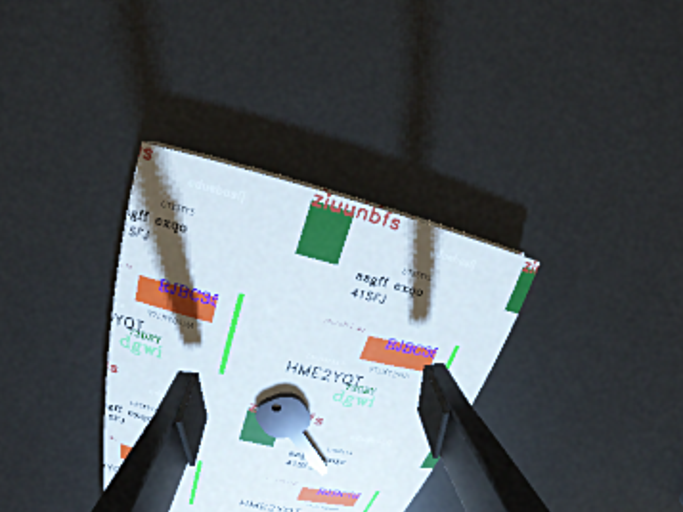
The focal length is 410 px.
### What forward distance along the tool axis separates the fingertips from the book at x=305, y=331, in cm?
1.8

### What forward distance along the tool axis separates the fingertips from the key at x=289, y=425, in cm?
1.2

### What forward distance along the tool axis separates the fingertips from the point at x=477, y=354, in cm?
2.0

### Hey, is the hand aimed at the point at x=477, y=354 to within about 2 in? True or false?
false

